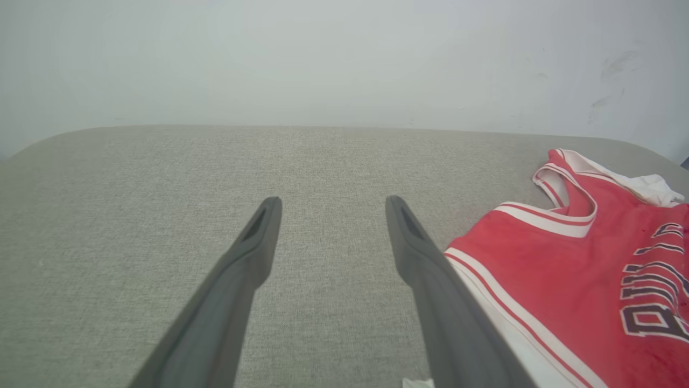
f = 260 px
Depth-wise, of the shirt at pixel (538, 258) and the point at (92, 91), the nearer is the shirt at pixel (538, 258).
The point at (552, 56) sits 547 millimetres from the camera.
The photo places the point at (140, 249) at a depth of 208 millimetres.
The Euclidean distance from the point at (92, 91) to the shirt at pixel (538, 258) measures 763 millimetres.
Relative to the camera, the point at (521, 235) sits at a depth of 223 millimetres.
From the lens, the point at (386, 264) is about 212 millimetres away.
In the depth comparison of the point at (435, 163) and the point at (203, 98), the closer one is the point at (435, 163).
